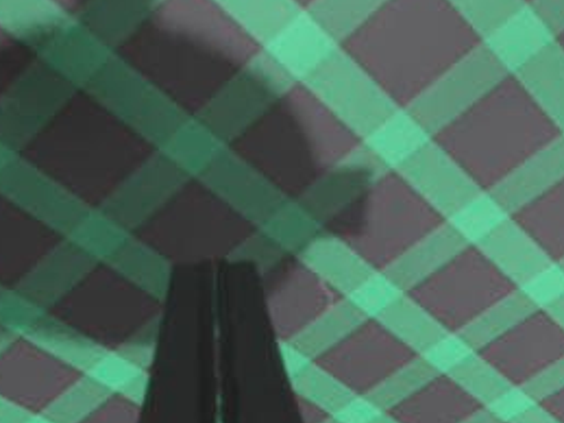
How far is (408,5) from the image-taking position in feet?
0.38

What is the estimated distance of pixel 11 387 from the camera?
0.16 m

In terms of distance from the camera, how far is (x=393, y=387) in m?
0.18

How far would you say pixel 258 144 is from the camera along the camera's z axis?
0.13 metres
